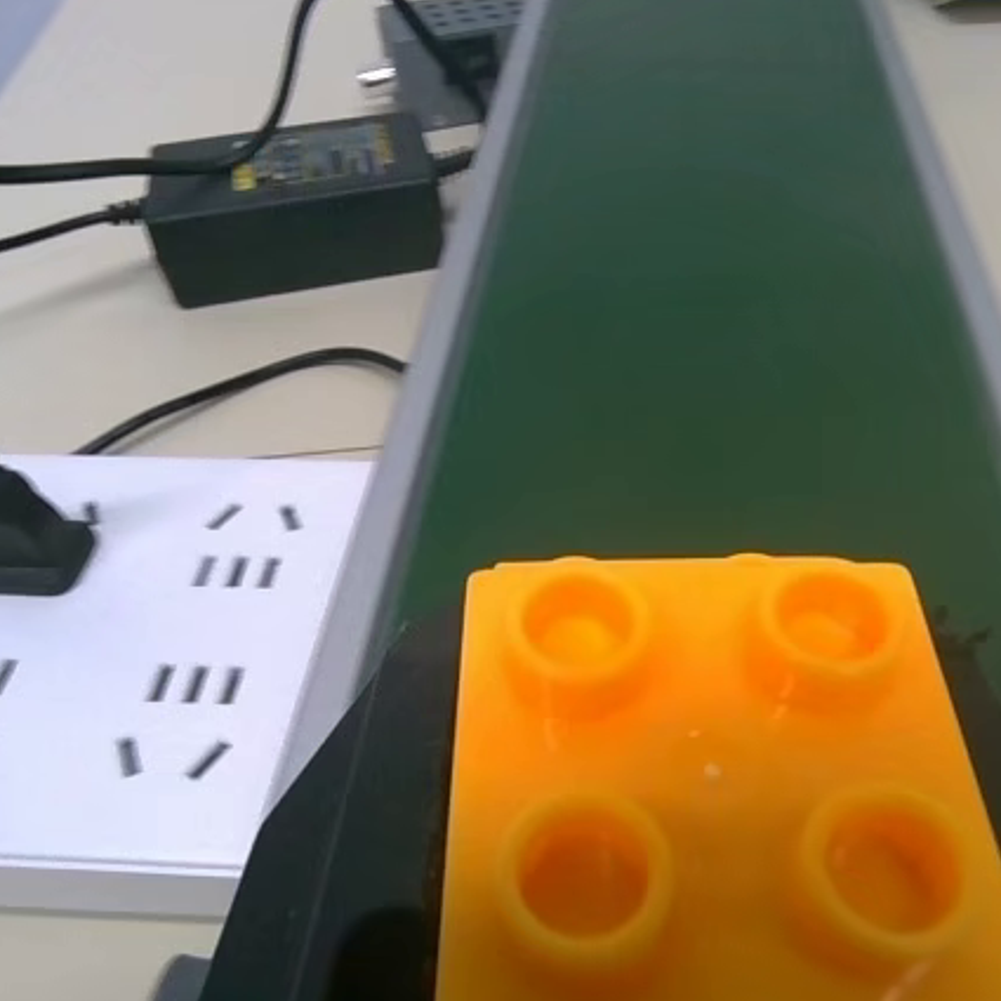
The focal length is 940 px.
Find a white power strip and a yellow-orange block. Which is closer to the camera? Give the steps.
White power strip: pixel (67, 752), depth ≈ 17.4 cm
Yellow-orange block: pixel (726, 882), depth ≈ 6.0 cm
Comparison: 6.0 < 17.4
Closer: yellow-orange block
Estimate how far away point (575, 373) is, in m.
0.173
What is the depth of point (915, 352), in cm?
17.4
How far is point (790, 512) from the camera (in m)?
0.148
